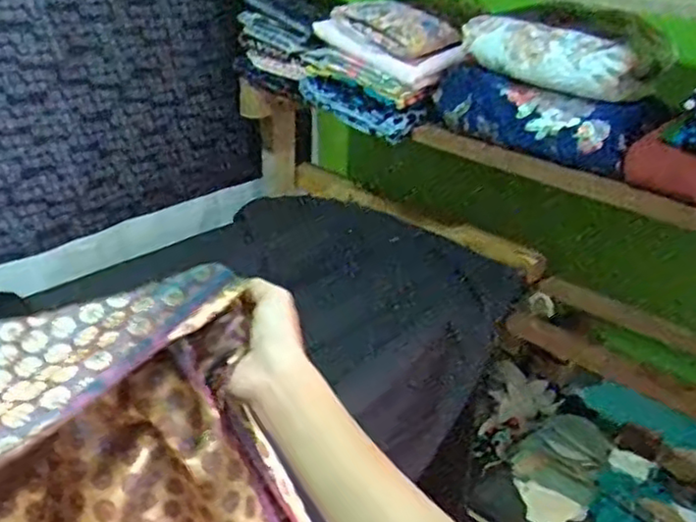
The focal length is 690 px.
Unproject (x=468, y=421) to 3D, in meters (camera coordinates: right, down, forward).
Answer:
(0.193, 0.256, 1.103)

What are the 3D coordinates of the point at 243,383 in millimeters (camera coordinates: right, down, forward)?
(-73, 85, 483)

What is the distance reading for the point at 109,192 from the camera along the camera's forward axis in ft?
3.88

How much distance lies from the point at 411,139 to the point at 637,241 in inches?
13.66

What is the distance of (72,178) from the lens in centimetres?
111.9

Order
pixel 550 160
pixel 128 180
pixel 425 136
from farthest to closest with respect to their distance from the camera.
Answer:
pixel 128 180 > pixel 425 136 > pixel 550 160

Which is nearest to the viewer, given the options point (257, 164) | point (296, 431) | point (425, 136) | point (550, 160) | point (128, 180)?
point (296, 431)

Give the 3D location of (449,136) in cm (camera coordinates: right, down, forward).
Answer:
(14.5, -17.9, 99.4)

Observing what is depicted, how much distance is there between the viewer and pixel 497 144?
3.105 feet

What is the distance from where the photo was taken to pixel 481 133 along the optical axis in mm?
957

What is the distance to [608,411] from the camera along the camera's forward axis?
3.712ft

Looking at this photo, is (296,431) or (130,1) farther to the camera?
(130,1)

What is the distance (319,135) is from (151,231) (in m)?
0.42

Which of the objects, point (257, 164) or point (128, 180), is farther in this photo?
point (257, 164)

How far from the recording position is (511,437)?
1.08 meters

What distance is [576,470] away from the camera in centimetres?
100.3

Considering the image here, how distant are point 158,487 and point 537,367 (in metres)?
0.80

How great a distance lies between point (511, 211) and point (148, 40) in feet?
2.14

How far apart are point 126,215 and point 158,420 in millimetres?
821

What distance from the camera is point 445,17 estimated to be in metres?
1.09

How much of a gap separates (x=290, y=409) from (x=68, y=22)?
823mm

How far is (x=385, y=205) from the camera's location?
1.26 meters

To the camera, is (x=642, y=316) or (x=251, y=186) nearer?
(x=642, y=316)
